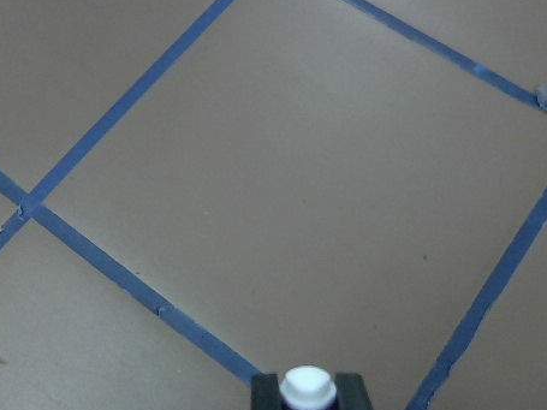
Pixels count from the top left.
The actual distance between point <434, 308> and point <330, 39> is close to 7 in.
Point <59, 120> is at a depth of 14 in.
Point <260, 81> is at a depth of 14 in.
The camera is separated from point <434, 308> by 12 in.
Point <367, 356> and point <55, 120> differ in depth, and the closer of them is point <367, 356>.
